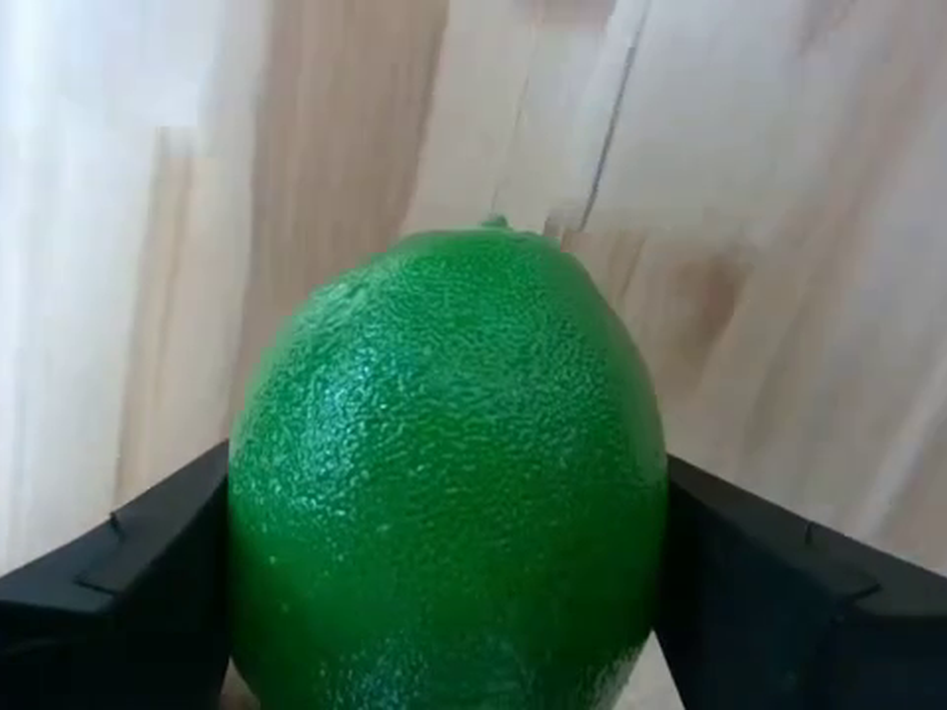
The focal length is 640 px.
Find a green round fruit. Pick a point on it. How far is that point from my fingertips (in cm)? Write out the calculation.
Where the fingertips would meet: pixel (450, 472), depth ≈ 11.0 cm
Green round fruit: pixel (450, 462), depth ≈ 7.1 cm
Ahead = object depth − fingertip depth = 7.1 − 11.0 = -3.9 cm
Right of the fingertips ≈ -0.3 cm
Down from the fingertips ≈ -0.8 cm
Distance = √(ahead² + right² + down²) = √((-3.9)² + (-0.3)² + (-0.8)²) = 4.0 cm
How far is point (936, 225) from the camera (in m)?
0.119
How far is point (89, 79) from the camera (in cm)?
15.9
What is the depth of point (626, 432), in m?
0.077
